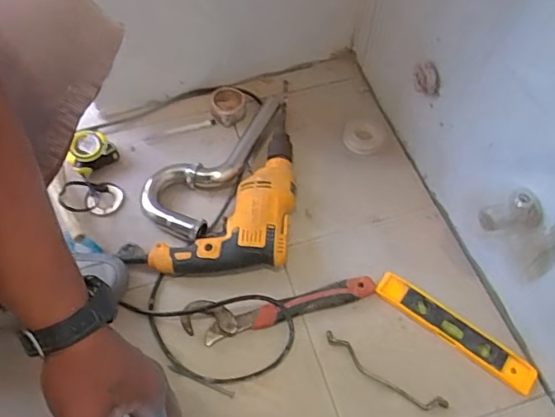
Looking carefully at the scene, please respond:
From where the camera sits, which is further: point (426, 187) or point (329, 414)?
point (426, 187)

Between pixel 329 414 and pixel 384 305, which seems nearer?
pixel 329 414

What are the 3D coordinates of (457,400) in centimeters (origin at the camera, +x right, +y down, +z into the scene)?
(23.1, 24.7, 65.6)

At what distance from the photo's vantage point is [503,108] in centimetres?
84.6

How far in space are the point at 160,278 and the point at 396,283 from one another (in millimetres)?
345

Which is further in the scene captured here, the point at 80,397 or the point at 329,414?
the point at 329,414

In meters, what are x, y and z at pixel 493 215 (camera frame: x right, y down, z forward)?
(0.250, 0.008, 0.587)

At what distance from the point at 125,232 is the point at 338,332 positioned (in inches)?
14.05

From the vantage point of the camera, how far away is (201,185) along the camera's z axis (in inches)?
31.65

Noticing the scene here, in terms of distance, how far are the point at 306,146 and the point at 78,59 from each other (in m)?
0.50

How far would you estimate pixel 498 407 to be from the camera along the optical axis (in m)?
0.66

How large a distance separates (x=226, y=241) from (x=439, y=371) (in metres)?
0.34

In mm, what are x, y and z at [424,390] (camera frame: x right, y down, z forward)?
(190, 236, 659)

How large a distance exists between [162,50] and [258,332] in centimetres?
48.3

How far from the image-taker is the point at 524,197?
1.898 feet

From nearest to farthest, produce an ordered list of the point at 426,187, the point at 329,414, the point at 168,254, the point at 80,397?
the point at 80,397 < the point at 329,414 < the point at 168,254 < the point at 426,187

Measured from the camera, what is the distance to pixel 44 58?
15.42 inches

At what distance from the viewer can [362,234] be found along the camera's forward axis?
0.78 m

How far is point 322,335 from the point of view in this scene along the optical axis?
2.263 ft

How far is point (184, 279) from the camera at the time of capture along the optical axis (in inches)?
29.02

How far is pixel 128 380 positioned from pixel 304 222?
45.9cm

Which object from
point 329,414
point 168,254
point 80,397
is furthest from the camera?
point 168,254

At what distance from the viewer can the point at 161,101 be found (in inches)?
35.40
